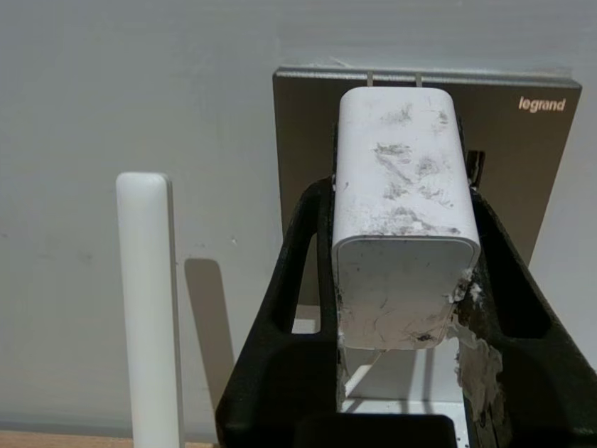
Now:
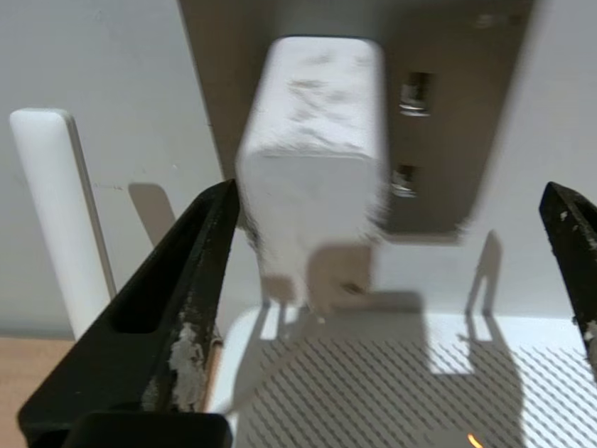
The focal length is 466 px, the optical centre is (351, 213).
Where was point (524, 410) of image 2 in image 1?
out of view
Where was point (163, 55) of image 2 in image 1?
[245, 130]
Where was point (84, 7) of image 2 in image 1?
[182, 84]
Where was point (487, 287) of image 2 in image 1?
hidden
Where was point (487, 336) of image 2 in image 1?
hidden
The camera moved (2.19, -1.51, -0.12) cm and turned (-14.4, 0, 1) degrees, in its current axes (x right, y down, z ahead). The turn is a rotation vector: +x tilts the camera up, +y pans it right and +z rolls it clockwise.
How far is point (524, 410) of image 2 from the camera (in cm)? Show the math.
In image 1: out of view, so can't triangulate
Depth ~ 18.6 cm
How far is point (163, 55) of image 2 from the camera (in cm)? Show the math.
In image 1: (245, 130)
Lens distortion: small
Without the rotation = (245, 130) rotated by (14.4, 0, -1) degrees = (234, 3)
Disparity in x = 234 - 163 = 71 px
Pixels from centre = 234 - 351 = -117 px
Depth = (focal length * move right - pixels from centre * move ahead) / disparity = (466 * 2.19 - (-117) * (-0.12)) / 71 = (1020.54 - 14.04) / 71 = 1006.5 / 71 = 14.2 cm
